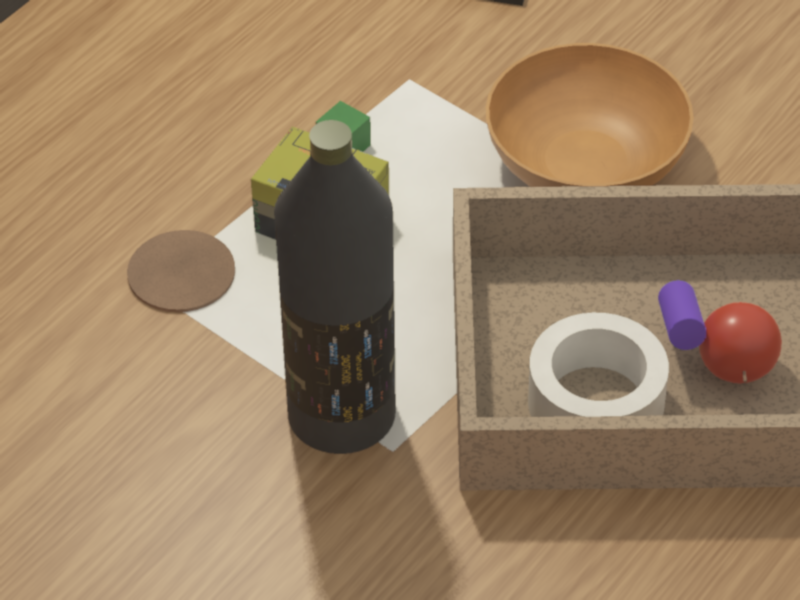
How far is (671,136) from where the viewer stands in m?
2.13

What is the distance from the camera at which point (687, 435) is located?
1853 mm

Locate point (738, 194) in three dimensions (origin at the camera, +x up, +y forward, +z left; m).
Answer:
(0.088, 2.012, -0.282)

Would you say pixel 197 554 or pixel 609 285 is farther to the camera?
pixel 609 285

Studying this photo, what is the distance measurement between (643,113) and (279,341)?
40.5cm

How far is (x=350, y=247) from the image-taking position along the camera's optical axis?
175.4 cm

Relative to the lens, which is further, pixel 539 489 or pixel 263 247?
pixel 263 247

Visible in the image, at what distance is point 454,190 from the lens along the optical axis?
2.02 metres

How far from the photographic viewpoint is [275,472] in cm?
191.6

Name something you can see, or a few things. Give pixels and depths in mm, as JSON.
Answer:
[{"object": "bowl", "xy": [588, 117], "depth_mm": 2174}]

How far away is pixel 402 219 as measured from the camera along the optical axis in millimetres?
2100

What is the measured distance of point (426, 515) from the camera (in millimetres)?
1886

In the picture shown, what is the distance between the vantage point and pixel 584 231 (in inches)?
80.40

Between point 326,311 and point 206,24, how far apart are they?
0.56 m

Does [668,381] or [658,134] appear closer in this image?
[668,381]

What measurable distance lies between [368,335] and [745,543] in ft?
1.09

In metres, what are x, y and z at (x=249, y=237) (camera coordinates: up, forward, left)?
(0.054, 2.087, 0.130)

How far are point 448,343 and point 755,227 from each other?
0.918 feet
